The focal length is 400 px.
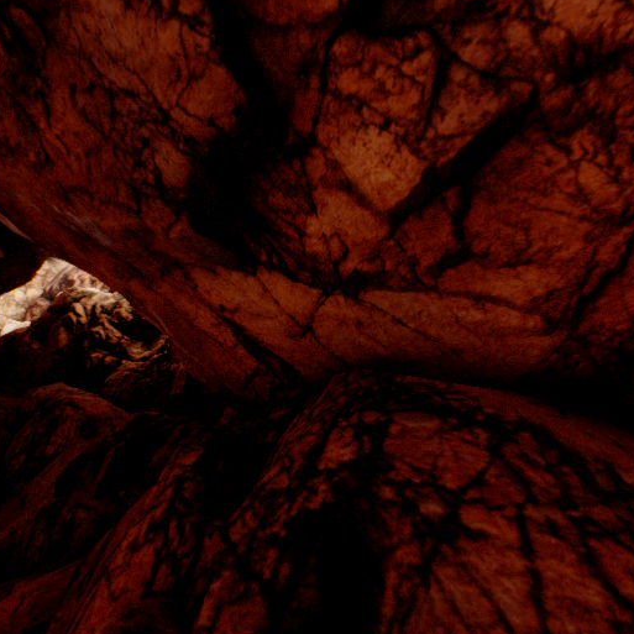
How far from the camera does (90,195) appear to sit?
7.65 metres

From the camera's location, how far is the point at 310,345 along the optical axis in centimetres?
844

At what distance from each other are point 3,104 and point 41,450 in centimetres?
2299

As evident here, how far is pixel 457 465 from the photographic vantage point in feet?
14.0

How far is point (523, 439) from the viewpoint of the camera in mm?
4431

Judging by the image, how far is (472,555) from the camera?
11.5 feet

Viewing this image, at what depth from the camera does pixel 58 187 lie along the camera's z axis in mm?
7805

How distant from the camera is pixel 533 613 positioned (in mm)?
3135

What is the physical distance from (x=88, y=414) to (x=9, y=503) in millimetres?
5753

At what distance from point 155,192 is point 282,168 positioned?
2527 mm

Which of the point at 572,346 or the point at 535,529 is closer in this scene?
the point at 535,529

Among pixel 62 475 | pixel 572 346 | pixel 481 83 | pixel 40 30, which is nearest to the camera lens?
pixel 481 83

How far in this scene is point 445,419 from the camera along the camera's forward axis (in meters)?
4.86

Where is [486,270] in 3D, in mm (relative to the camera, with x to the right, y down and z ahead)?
(2416, -660, 5609)

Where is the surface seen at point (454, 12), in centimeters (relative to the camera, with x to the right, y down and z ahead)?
(144, -317, 419)

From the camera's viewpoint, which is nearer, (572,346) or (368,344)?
(572,346)

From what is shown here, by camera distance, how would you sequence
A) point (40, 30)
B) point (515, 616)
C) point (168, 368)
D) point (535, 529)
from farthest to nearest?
point (168, 368)
point (40, 30)
point (535, 529)
point (515, 616)

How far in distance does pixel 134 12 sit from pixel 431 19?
363 centimetres

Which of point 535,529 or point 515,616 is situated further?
point 535,529

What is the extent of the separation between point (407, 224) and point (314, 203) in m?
1.47

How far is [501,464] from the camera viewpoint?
4.19 m

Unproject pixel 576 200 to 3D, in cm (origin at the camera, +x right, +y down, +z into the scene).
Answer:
(301, -134, 457)

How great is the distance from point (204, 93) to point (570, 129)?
4.41m
